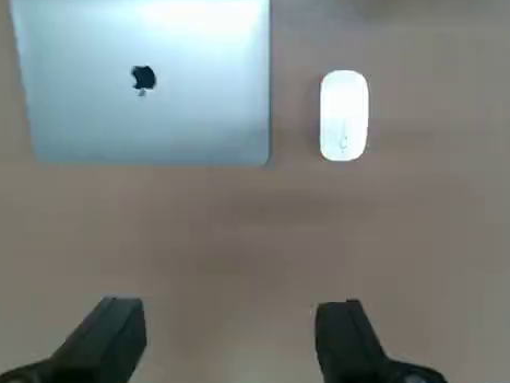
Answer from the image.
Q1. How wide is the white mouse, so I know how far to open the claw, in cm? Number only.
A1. 6.0

